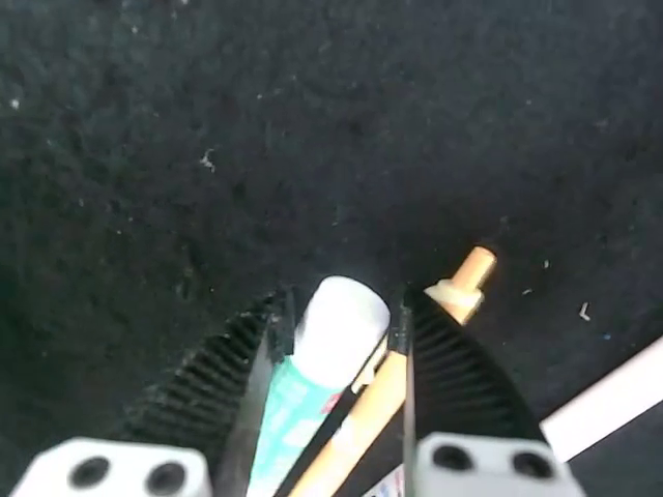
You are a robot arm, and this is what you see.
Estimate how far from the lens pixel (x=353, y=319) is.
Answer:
4.9 in
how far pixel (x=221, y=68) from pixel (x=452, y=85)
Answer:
2.0 in
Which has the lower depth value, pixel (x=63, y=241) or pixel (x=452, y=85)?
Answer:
pixel (x=452, y=85)
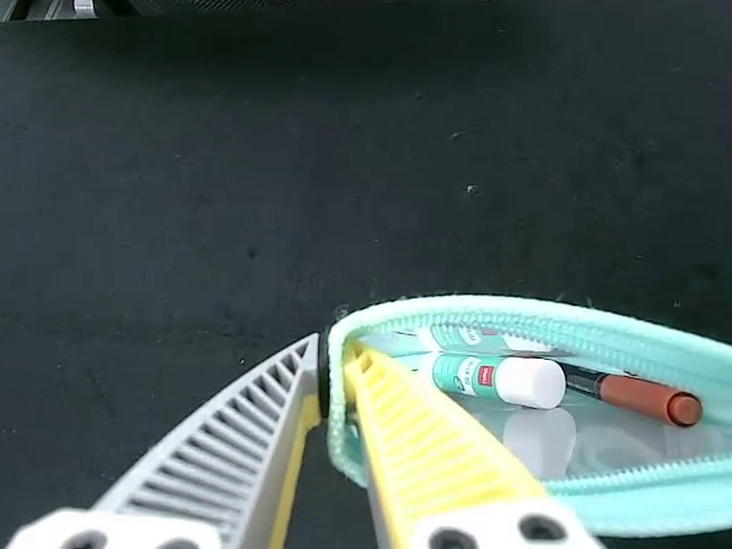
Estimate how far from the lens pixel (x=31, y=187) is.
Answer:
13.2 in
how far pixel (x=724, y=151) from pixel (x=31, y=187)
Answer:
15.8 in
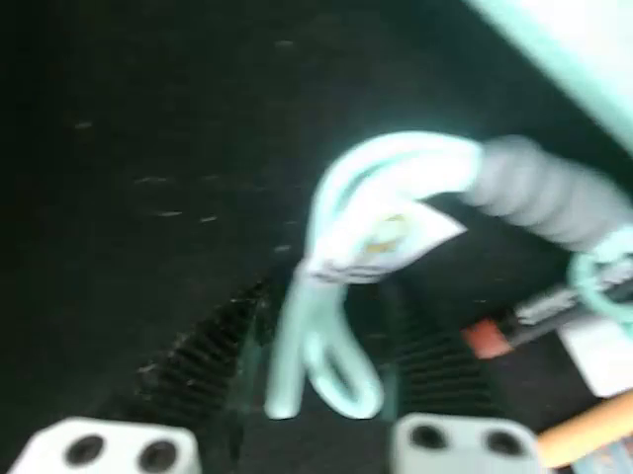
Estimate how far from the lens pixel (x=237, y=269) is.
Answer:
4.6 in
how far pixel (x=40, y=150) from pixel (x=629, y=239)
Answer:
5.4 in
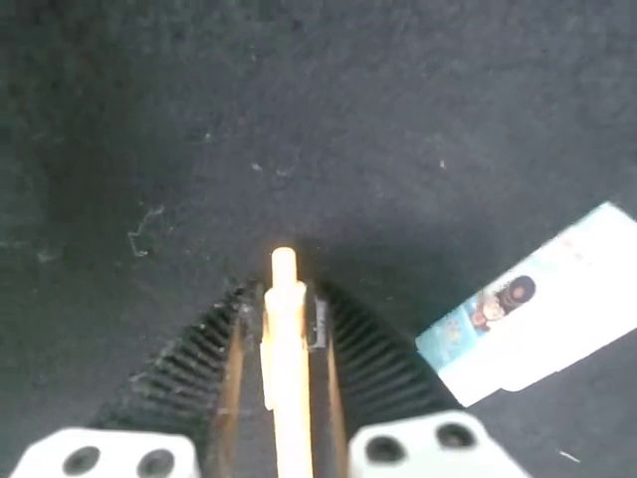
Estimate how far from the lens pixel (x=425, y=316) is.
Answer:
4.8 in
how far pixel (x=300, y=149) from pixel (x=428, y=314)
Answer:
2.2 in
